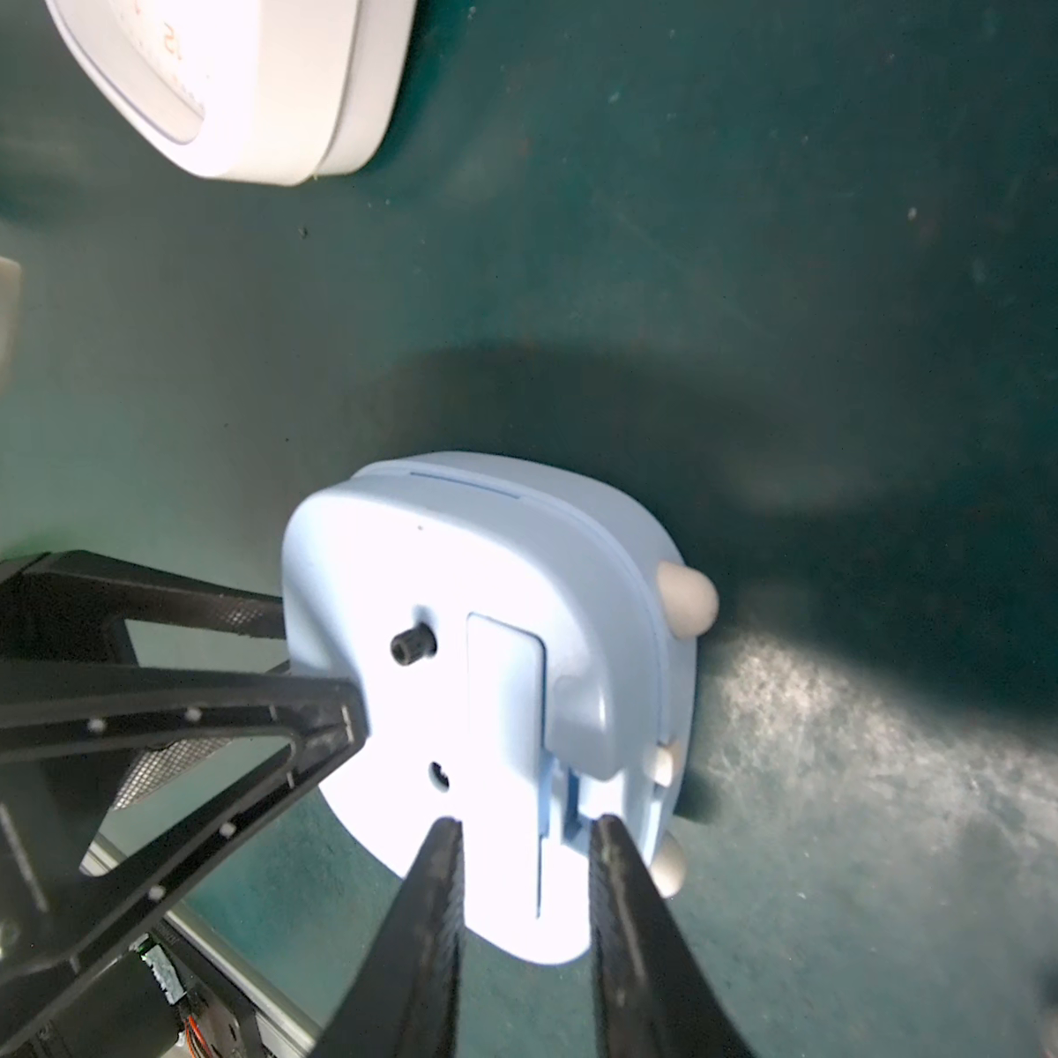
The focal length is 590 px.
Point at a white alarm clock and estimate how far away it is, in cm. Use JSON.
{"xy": [253, 85], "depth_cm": 10.9}
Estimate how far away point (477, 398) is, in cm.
14.4
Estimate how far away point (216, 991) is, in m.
0.348
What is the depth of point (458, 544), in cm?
11.2
